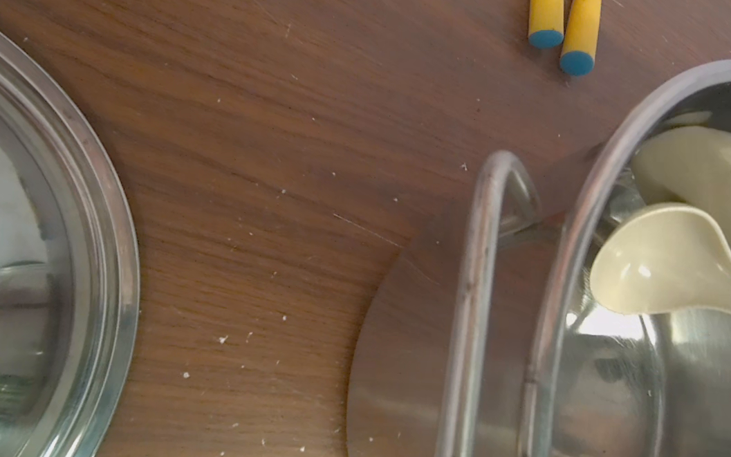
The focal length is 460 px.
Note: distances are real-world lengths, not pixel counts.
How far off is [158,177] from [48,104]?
0.174 feet

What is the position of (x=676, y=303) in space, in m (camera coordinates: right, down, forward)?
(0.180, 0.041, 0.245)

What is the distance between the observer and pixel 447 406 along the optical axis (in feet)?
0.28

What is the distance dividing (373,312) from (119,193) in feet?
0.46

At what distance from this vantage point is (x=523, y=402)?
0.10 meters

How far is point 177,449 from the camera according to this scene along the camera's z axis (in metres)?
0.24

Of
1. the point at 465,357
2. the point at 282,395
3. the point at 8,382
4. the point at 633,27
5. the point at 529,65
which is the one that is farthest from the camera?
the point at 633,27

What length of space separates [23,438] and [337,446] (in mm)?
135

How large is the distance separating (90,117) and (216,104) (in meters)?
0.06

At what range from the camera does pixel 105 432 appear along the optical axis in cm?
23.3

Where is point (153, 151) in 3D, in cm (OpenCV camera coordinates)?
(-10.4, -3.8, 25.5)

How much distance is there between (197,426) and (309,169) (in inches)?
5.27

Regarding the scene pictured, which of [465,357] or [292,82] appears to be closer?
[465,357]

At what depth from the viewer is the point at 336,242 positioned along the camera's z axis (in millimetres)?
279

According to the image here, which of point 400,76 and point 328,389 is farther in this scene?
point 400,76

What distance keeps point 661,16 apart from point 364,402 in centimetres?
44.8

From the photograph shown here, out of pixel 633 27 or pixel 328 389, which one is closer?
pixel 328 389

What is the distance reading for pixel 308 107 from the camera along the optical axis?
0.935ft

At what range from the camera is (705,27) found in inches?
17.39

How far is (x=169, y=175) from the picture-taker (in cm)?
25.6

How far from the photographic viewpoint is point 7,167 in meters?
0.23

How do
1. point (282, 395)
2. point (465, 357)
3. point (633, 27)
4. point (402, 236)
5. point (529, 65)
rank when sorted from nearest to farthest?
point (465, 357)
point (282, 395)
point (402, 236)
point (529, 65)
point (633, 27)

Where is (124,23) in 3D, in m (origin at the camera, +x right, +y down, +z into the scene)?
(-0.122, -0.100, 0.259)
